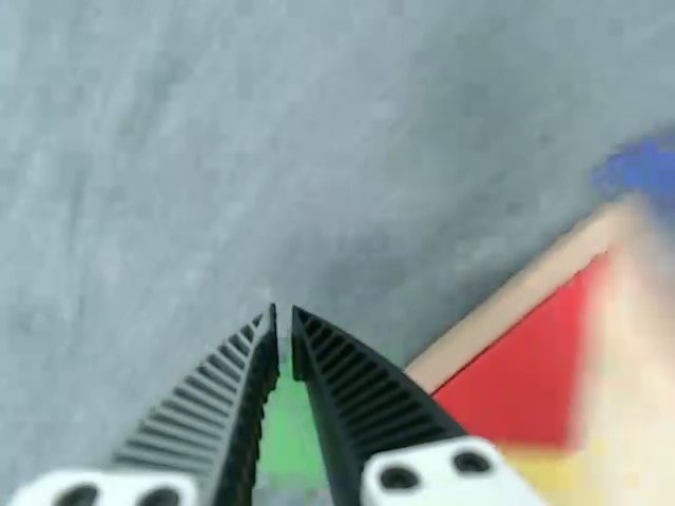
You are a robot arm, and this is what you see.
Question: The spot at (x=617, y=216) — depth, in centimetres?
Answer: around 18 centimetres

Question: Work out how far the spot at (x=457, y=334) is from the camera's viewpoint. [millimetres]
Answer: around 167 millimetres

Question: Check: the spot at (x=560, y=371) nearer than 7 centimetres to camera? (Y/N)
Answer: N

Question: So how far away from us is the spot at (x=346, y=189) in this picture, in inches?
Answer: around 7 inches

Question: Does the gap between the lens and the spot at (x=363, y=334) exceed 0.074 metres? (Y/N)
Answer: Y

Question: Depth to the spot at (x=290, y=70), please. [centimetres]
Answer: around 17 centimetres

